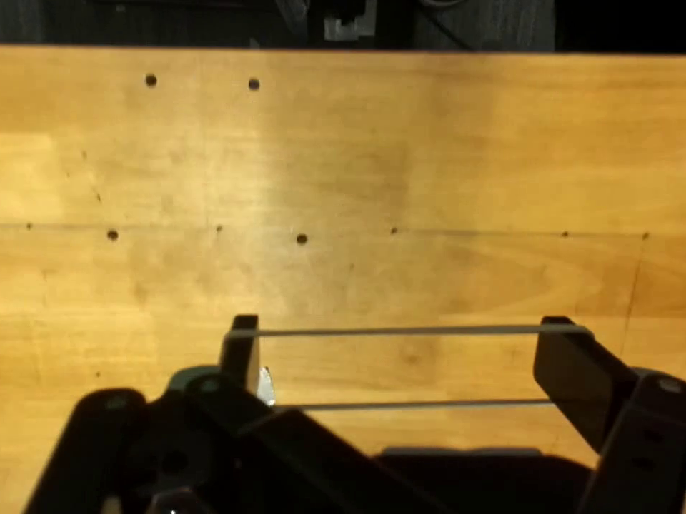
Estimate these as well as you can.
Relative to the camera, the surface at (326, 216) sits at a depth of 44 centimeters.
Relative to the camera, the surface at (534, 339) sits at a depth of 49 centimeters.
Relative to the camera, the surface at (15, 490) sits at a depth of 50 centimeters.
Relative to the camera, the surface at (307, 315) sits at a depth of 47 centimeters.
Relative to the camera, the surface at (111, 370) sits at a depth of 47 centimeters.
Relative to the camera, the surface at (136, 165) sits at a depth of 41 centimeters.
